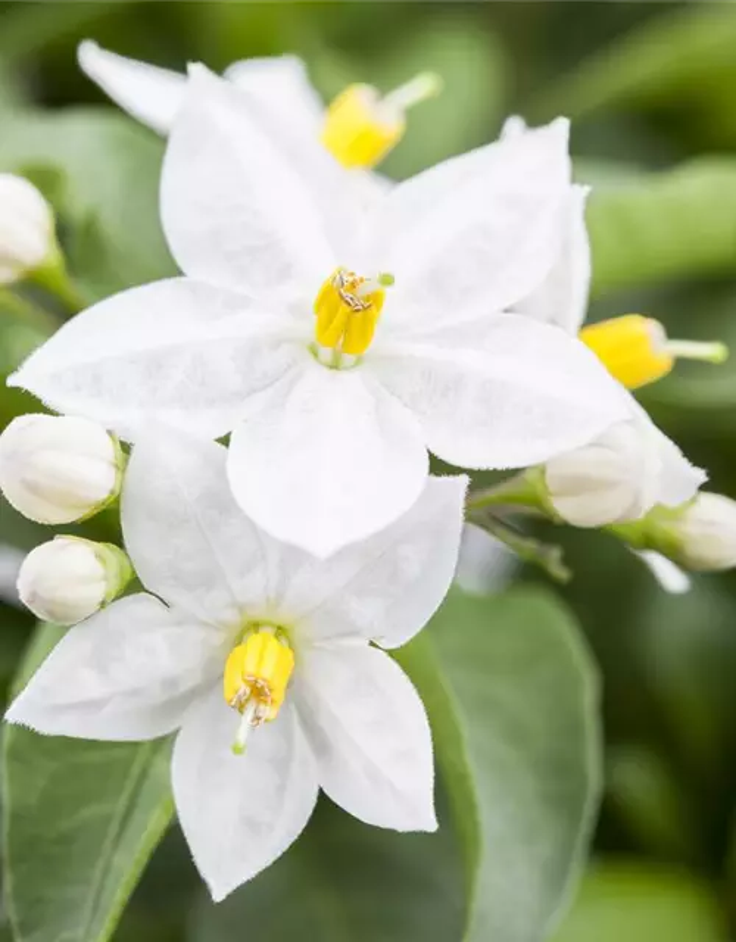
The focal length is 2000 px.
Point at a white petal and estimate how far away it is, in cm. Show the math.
Pixel: (162, 358)
Opposite edges: (12, 376), (301, 346)
Size in pixels = √((301 − 12)² + (376 − 346)²) = 291 px
Actual size ≈ 1.4 cm
Distance = focal length × actual size / size in pixels = 2000 × 1.4 / 291 = 9.6 cm
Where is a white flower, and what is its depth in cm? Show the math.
Pixel: (346, 359)
Opposite edges: (33, 355), (598, 364)
Size in pixels = √((598 − 33)² + (364 − 355)²) = 565 px
Actual size ≈ 2.8 cm
Distance = focal length × actual size / size in pixels = 2000 × 2.8 / 565 = 9.9 cm
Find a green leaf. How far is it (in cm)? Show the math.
Pixel: (514, 751)
Opposite edges: (499, 598), (532, 939)
Size in pixels = √((532 − 499)² + (939 − 598)²) = 343 px
Actual size ≈ 2.1 cm
Distance = focal length × actual size / size in pixels = 2000 × 2.1 / 343 = 12.2 cm
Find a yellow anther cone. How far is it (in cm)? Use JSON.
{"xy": [644, 349], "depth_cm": 10.8}
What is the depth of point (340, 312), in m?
0.10
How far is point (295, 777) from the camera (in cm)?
9.8
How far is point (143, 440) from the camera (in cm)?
9.4
